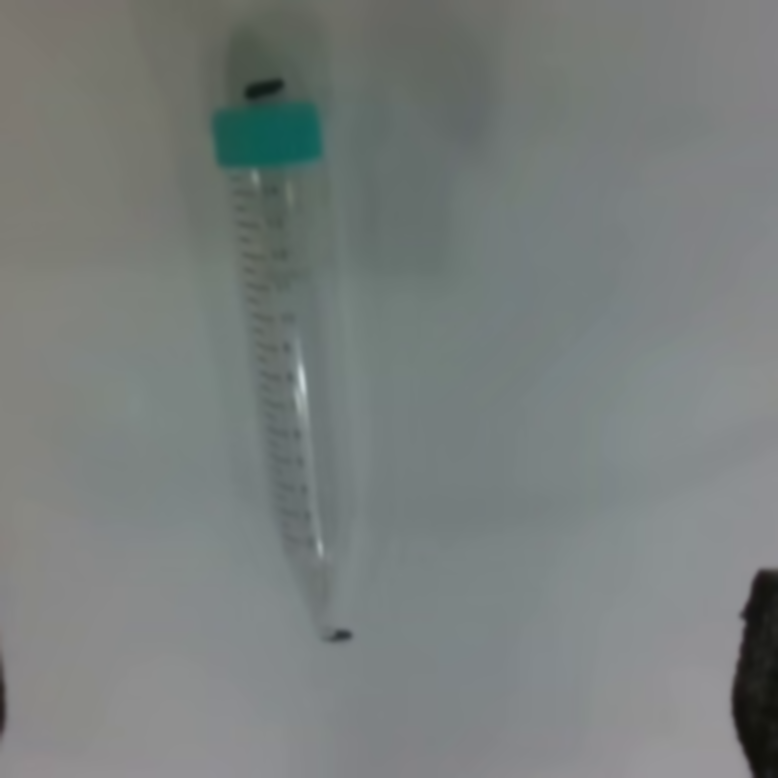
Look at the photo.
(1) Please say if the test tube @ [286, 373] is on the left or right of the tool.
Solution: Left.
